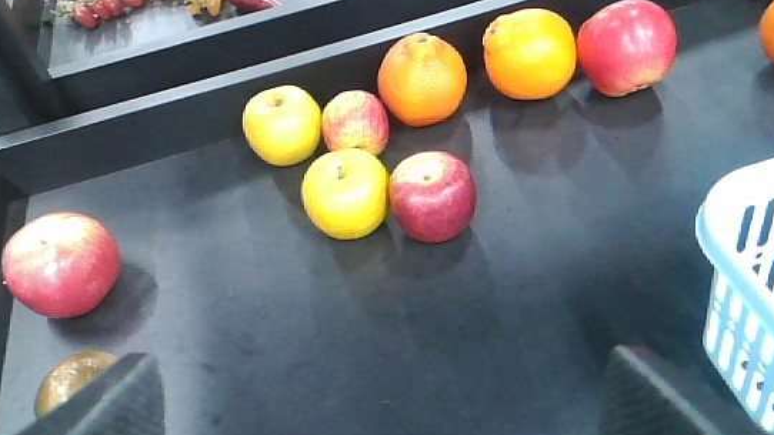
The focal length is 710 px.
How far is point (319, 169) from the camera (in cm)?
64.1
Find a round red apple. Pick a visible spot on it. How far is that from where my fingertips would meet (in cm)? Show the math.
Where the fingertips would meet: pixel (385, 397), depth ≈ 12.0 cm
Round red apple: pixel (63, 258), depth ≈ 60.1 cm
Ahead = object depth - fingertip depth = 60.1 - 12.0 = 48.1 cm
Right of the fingertips ≈ -27.0 cm
Down from the fingertips ≈ 0.2 cm
Distance = √(ahead² + right² + down²) = √(48.1² + (-27.0)² + 0.2²) = 55.2 cm
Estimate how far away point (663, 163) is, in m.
0.67
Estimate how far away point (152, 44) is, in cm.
82.2
